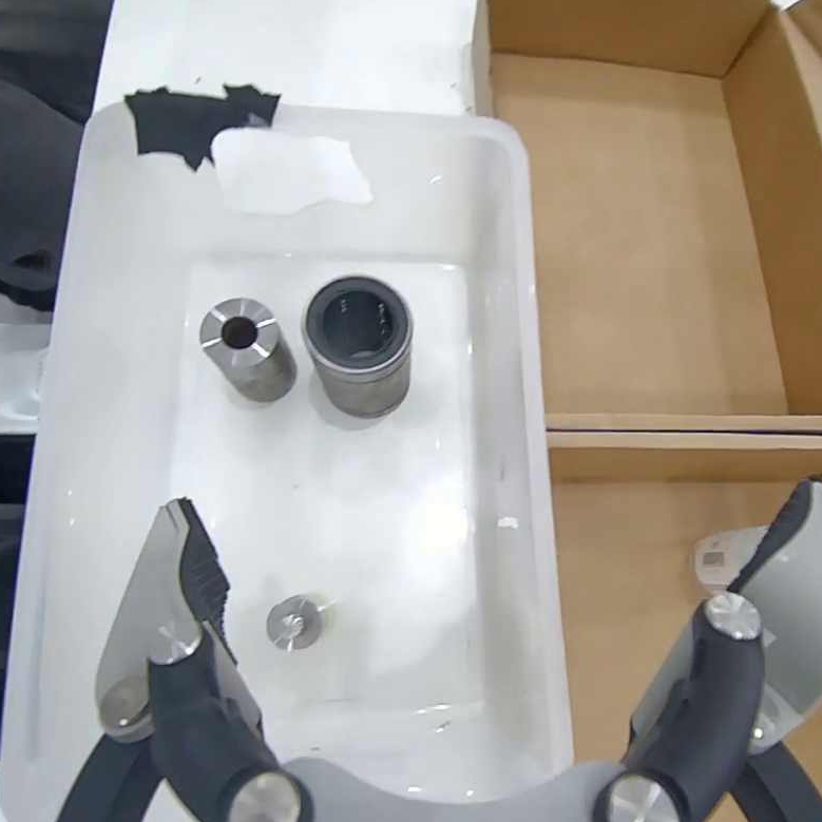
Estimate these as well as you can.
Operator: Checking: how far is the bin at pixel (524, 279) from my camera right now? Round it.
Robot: Looks like 22 centimeters.
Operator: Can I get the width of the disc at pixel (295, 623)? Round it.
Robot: Just about 3 centimeters.
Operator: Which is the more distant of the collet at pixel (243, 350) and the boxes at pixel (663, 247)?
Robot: The boxes is the more distant one.
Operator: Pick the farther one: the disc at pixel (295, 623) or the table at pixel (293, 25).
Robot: The table is the farther one.
